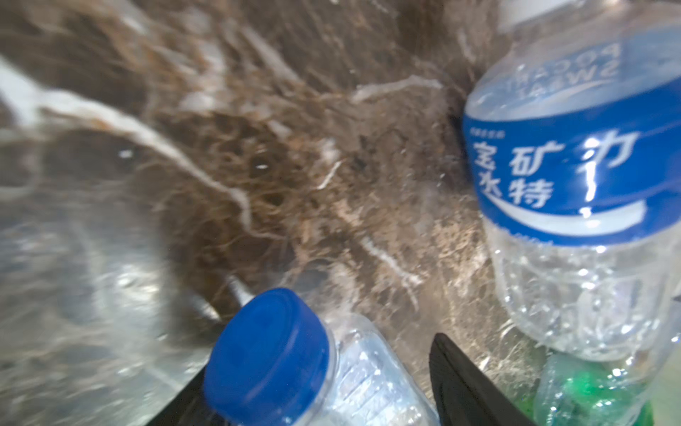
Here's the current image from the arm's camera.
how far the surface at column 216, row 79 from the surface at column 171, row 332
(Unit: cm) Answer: approx. 8.3 centimeters
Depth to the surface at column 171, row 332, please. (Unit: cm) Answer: approx. 8.7 centimeters
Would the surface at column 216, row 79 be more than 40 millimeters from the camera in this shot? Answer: yep
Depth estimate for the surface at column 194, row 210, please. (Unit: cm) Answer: approx. 7.9 centimeters
